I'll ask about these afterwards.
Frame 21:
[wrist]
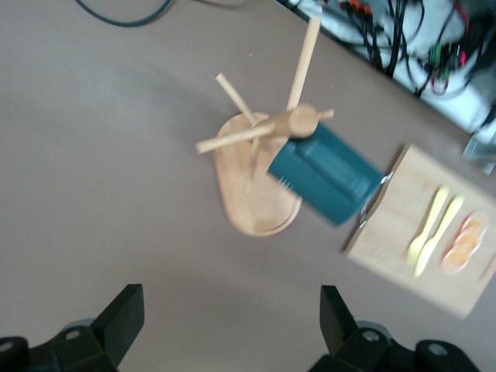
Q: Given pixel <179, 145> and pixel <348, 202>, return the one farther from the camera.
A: Pixel <179, 145> is farther.
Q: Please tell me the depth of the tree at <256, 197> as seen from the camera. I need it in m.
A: The camera is 0.530 m from the tree at <256, 197>.
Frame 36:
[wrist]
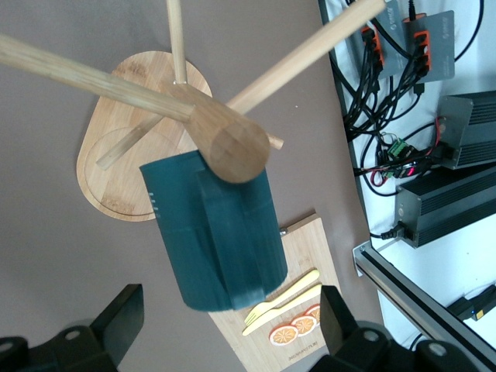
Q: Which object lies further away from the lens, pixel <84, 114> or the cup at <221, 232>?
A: Farther: pixel <84, 114>
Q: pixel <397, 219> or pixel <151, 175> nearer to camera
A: Pixel <151, 175> is closest.
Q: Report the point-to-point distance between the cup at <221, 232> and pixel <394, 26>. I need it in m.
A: It's about 0.398 m.
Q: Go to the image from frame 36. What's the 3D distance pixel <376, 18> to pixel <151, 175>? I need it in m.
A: They're about 0.358 m apart.
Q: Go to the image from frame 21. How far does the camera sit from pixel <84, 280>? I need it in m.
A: Roughly 0.510 m.
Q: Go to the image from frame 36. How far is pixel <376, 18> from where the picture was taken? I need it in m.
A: 0.362 m, roughly.
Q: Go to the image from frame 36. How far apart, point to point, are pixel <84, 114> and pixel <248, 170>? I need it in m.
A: Looks like 0.310 m.
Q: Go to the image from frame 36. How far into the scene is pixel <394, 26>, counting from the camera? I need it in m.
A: I'd estimate 0.387 m.
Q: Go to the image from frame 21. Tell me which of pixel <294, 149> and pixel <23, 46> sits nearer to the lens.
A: It's pixel <294, 149>.
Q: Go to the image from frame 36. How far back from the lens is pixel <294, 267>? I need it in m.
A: It's roughly 0.527 m from the lens.
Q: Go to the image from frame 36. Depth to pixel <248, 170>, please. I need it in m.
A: Estimated at 0.113 m.
